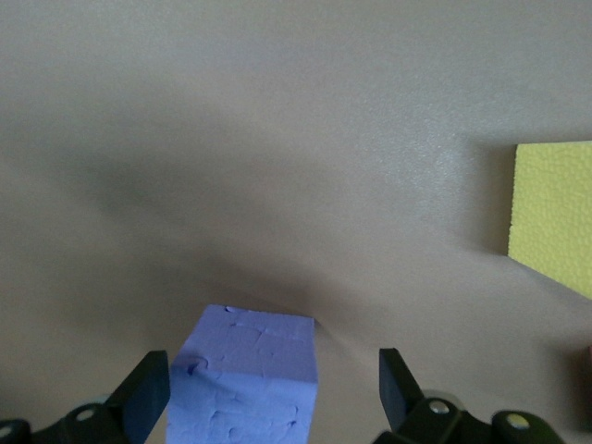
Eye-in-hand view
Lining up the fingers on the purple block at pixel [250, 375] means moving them 0.01 meters left and 0.00 meters down.
